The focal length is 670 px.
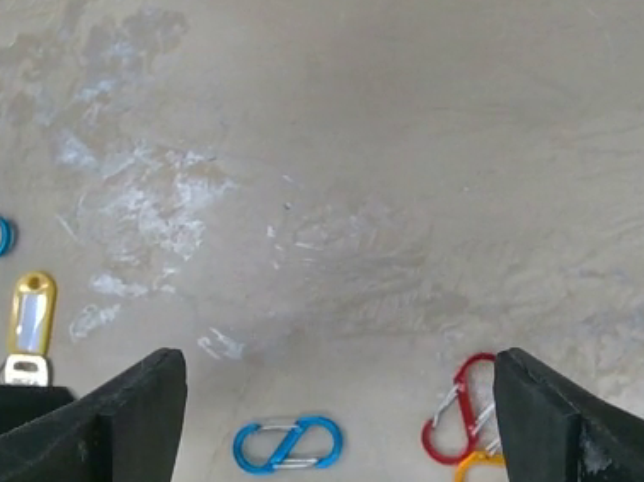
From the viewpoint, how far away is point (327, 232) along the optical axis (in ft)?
1.00

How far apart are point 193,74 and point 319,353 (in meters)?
0.15

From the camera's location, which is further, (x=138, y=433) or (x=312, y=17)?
(x=312, y=17)

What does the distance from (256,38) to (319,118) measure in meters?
0.05

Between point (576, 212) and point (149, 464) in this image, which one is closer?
point (149, 464)

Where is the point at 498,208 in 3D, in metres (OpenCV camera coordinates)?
(0.075, -0.014, 0.283)

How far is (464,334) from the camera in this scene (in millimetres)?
281

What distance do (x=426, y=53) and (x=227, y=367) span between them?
169mm

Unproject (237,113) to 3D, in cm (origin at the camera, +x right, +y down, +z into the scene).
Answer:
(-4.0, -6.1, 32.8)

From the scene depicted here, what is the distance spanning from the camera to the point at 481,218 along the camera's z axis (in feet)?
0.93

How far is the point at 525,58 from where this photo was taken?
28.7 centimetres

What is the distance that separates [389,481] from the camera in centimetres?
28.3

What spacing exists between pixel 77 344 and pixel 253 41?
0.17m

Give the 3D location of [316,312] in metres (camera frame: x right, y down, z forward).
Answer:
(-0.003, 0.033, 0.303)

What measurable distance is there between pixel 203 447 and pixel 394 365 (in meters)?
0.10

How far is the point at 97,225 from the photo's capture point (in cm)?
34.6

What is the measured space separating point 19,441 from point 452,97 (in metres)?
0.24

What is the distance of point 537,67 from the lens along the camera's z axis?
0.28 metres

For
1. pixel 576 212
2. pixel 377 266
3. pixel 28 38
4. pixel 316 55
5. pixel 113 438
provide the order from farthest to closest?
1. pixel 28 38
2. pixel 316 55
3. pixel 377 266
4. pixel 576 212
5. pixel 113 438

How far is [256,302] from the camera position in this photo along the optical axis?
31.3cm

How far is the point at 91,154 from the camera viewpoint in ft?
1.15

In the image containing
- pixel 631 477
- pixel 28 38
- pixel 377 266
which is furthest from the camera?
pixel 28 38
